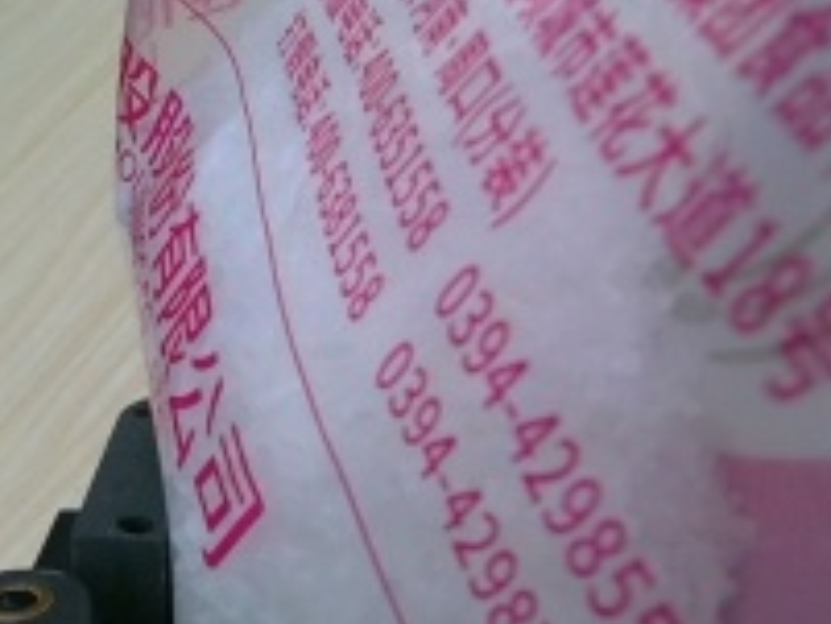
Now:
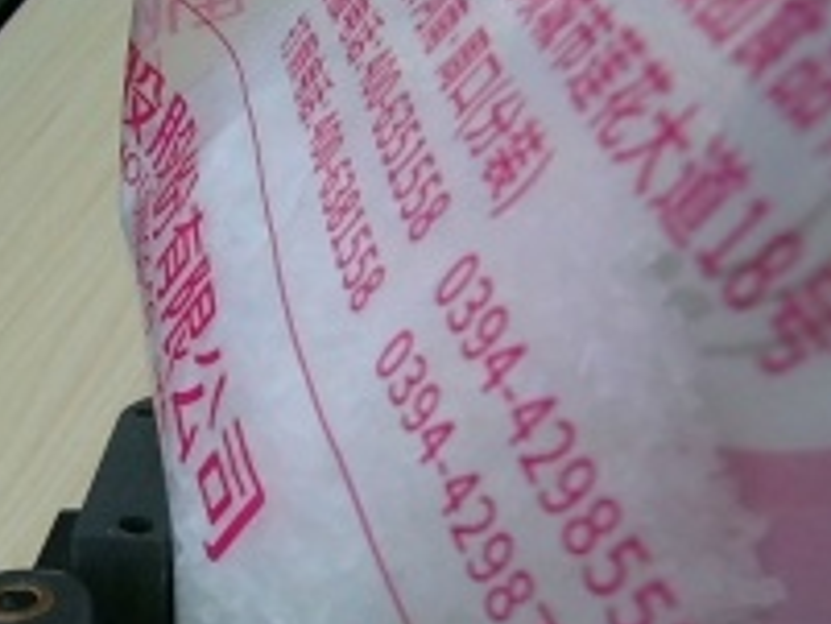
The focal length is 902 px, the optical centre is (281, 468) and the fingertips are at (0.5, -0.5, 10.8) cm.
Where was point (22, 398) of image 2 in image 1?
out of view
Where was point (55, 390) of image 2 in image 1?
out of view
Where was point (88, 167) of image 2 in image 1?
[18, 126]
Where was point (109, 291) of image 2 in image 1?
[35, 248]
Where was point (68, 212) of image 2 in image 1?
out of view
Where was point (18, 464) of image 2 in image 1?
out of view
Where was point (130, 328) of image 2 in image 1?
[58, 288]
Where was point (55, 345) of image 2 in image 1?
out of view
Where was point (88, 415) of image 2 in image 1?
[6, 368]
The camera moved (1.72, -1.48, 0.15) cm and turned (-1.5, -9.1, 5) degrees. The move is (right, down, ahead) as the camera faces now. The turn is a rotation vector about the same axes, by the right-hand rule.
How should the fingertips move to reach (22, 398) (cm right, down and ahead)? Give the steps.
In image 1: out of view, so can't triangulate
Estimated depth ≈ 29.2 cm
Right of the camera = (x − centre x) × depth / focal length = (22 − 281) × 29.2 / 902 = -8.4 cm
Down from the camera = (y − centre y) × depth / focal length = (398 − 468) × 29.2 / 902 = -2.3 cm
Offset = (right, down, depth) − fingertips = (-8.4, -2.3, 29.2) − (0.5, -0.5, 10.8) = (-8.9, -1.8, 18.4) cm
Is that point where the fingertips would close? no
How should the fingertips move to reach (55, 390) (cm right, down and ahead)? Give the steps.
In image 1: out of view, so can't triangulate
Estimated depth ≈ 28.3 cm
Right of the camera = (x − centre x) × depth / focal length = (55 − 281) × 28.3 / 902 = -7.1 cm
Down from the camera = (y − centre y) × depth / focal length = (390 − 468) × 28.3 / 902 = -2.4 cm
Offset = (right, down, depth) − fingertips = (-7.1, -2.4, 28.3) − (0.5, -0.5, 10.8) = (-7.6, -1.9, 17.5) cm
Is that point where the fingertips would close? no
